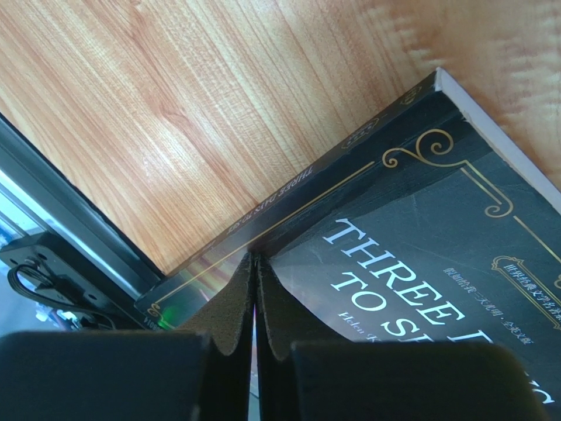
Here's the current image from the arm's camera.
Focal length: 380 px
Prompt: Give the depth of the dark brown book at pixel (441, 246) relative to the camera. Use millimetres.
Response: 113

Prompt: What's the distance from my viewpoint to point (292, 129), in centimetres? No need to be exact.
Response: 11

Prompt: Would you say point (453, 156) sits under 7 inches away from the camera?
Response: yep

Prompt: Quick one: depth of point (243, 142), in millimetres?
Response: 122

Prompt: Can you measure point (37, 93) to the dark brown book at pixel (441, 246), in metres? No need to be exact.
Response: 0.15

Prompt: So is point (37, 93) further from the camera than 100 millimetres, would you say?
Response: yep

